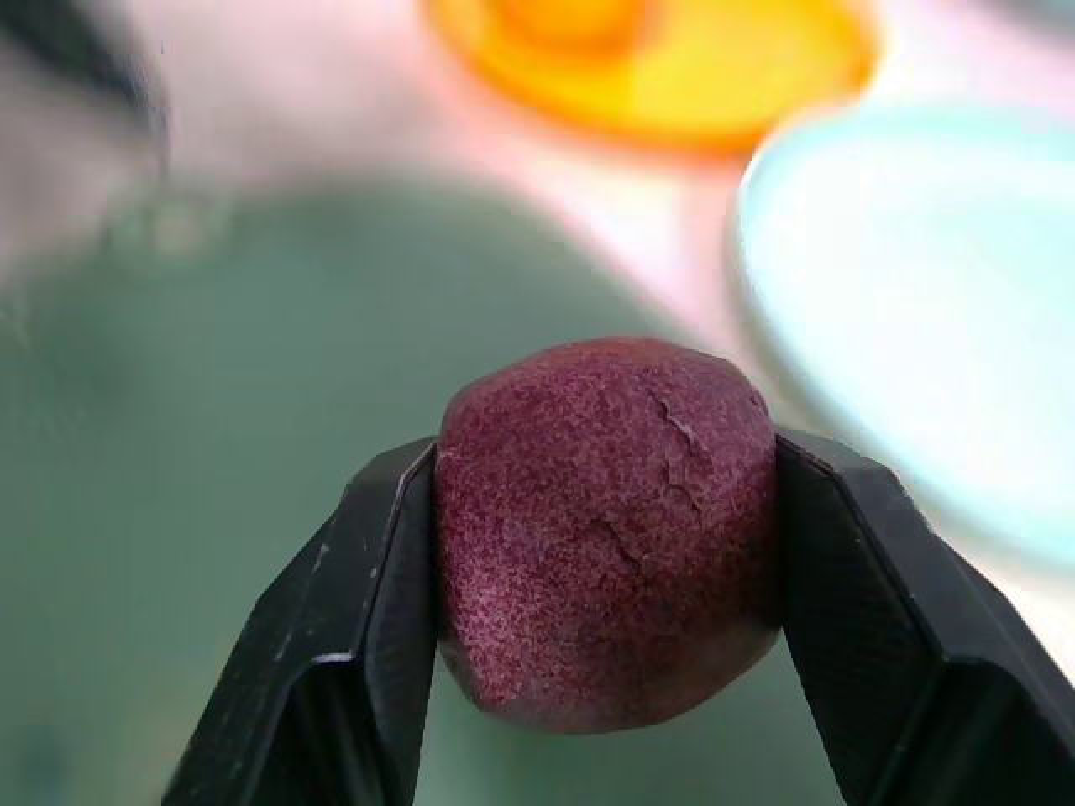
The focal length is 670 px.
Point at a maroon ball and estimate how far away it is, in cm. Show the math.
Pixel: (607, 469)
Edge pixels: (601, 340), (613, 729)
Apparent span = sqrt((613 - 601)**2 + (729 - 340)**2) = 389 px
Actual span ~ 4.8 cm
Distance = focal length * actual span / apparent span = 670 * 4.8 / 389 = 8.3 cm
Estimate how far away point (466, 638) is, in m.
0.08
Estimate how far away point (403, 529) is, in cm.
7.3
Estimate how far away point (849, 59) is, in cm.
28.9
